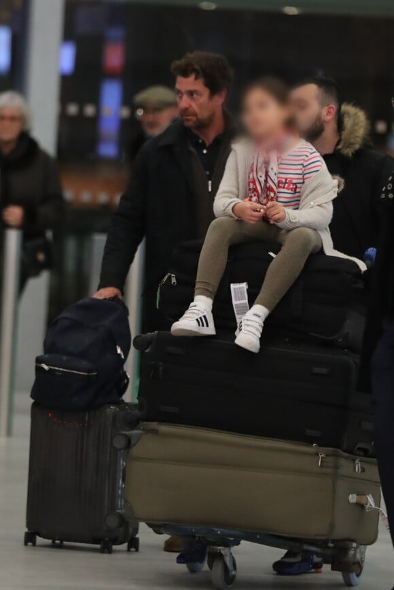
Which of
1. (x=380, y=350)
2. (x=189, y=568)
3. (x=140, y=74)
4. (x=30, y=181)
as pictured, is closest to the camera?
(x=380, y=350)

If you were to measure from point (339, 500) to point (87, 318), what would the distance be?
5.69ft

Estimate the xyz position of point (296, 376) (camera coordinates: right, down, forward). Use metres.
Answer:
(0.30, 0.25, 7.97)

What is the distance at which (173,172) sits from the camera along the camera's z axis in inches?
395

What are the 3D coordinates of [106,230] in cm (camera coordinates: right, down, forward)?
(-76, -54, 2220)

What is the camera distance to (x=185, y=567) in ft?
30.1

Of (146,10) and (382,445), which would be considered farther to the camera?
(146,10)

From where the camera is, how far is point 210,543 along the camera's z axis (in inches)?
327

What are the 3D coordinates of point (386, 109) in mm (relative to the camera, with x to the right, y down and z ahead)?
(1573, -1540, 22031)

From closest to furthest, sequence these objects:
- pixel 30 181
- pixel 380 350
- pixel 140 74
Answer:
pixel 380 350
pixel 30 181
pixel 140 74

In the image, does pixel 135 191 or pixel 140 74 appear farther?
pixel 140 74

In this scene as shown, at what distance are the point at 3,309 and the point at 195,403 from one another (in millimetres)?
8379

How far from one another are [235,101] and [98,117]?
1258cm

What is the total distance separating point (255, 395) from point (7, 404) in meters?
8.13

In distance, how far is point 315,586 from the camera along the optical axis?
28.5 feet

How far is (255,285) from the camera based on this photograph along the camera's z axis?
823cm

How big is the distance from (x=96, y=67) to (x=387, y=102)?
96.7 inches

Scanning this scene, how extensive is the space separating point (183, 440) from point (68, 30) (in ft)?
46.8

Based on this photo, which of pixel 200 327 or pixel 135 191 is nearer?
pixel 200 327

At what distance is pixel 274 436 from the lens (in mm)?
8078

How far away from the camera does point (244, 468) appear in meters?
8.01

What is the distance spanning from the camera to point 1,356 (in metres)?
16.4

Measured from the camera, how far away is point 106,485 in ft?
30.9
